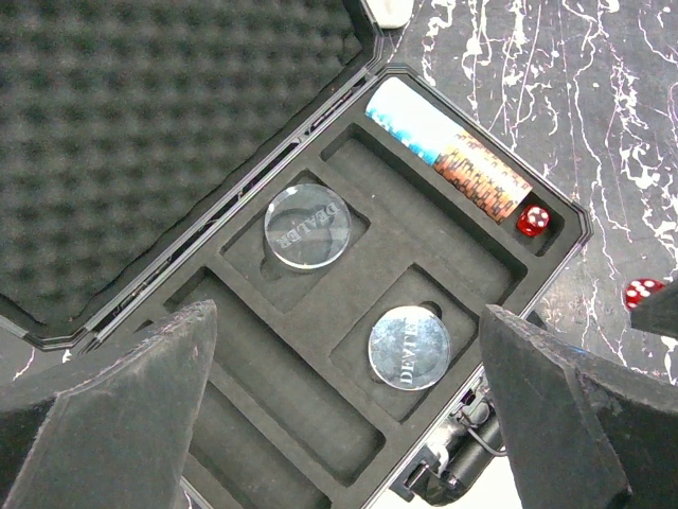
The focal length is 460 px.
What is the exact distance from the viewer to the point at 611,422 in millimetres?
72

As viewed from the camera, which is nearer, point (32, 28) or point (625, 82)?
point (32, 28)

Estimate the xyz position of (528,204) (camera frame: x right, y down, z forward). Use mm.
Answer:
(148, -39, 354)

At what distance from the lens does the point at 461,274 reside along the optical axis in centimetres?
34.5

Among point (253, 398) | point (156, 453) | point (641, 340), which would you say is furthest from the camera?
point (641, 340)

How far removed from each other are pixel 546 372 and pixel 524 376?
1.3cm

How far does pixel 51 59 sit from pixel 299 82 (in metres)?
0.161

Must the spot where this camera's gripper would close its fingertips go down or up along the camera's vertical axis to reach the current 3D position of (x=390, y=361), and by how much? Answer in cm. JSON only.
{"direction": "down", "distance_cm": 5.3}

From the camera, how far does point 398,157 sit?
0.347 m

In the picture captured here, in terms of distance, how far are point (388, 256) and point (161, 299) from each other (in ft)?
0.524

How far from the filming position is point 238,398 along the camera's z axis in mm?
299

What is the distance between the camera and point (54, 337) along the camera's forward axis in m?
0.296

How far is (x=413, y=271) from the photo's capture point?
329 mm

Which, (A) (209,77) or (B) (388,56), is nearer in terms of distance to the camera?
(A) (209,77)

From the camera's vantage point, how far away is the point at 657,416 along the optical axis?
2.42 inches

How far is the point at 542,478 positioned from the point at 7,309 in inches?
12.00

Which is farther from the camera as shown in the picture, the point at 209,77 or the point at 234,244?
the point at 234,244

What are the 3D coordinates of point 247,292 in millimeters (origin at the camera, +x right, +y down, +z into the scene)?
(-63, 26, 318)

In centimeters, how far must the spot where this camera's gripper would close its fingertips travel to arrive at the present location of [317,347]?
16.6

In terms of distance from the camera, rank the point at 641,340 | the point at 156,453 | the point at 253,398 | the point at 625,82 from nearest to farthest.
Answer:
the point at 156,453
the point at 253,398
the point at 641,340
the point at 625,82

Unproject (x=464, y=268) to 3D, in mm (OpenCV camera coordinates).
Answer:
(96, 11, 346)

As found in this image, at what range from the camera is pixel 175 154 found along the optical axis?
1.011 ft

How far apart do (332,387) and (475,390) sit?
10.8 cm

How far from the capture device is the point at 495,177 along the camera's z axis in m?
0.326

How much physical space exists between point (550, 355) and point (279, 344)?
0.804ft

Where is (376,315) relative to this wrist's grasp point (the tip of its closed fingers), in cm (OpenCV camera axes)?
(2.5, 2.4, 17.4)

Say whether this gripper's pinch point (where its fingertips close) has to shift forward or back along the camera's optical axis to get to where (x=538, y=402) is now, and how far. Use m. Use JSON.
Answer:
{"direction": "back", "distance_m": 0.050}
